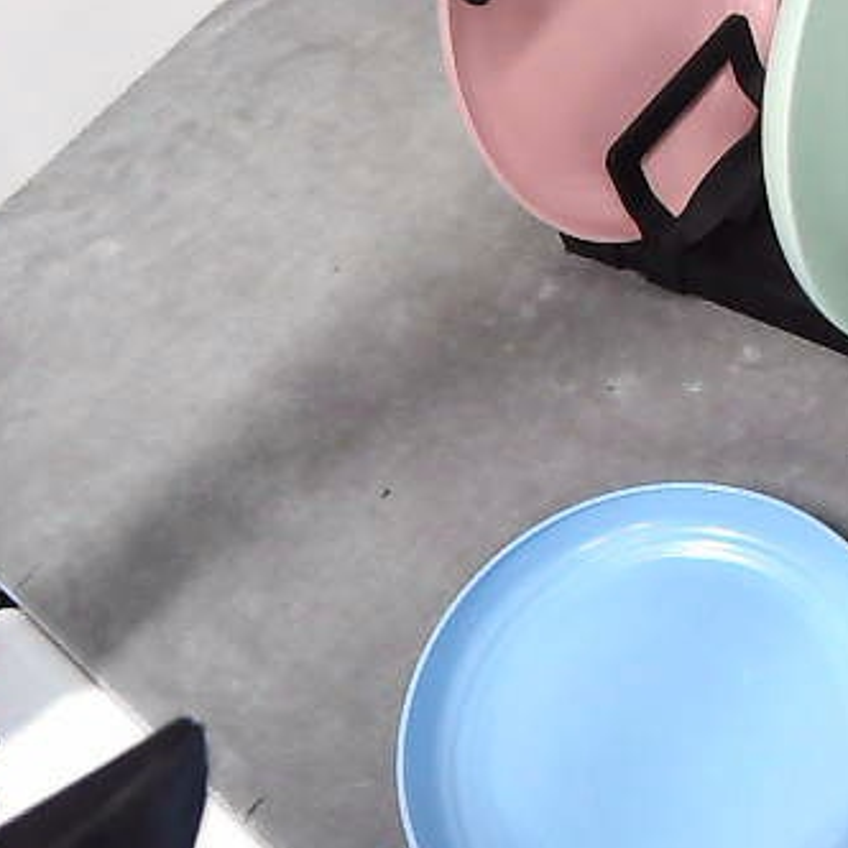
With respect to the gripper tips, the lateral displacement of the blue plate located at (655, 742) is 3.6 centimeters to the right.
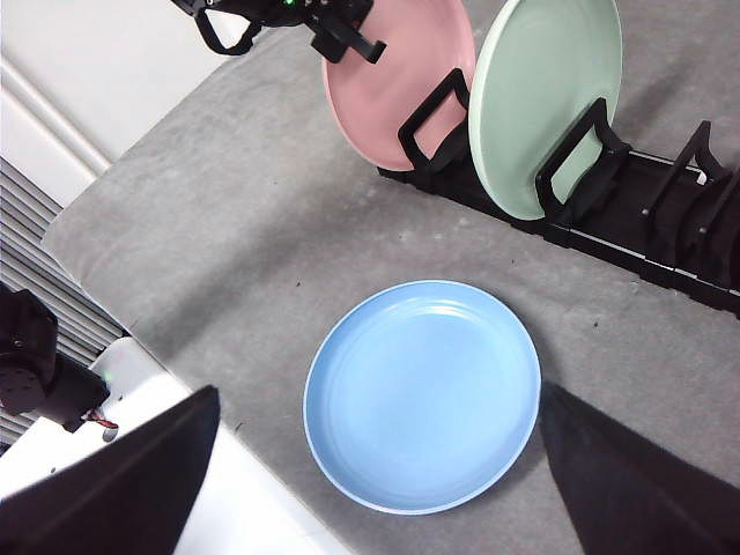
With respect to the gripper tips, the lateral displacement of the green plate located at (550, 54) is 14.1 centimeters to the right.
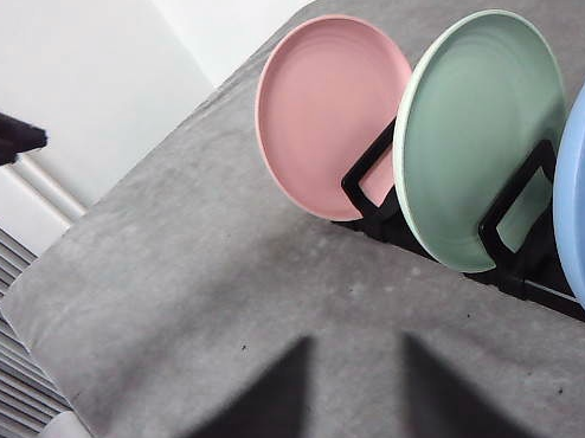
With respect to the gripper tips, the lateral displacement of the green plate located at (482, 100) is 10.1 centimeters to the right.
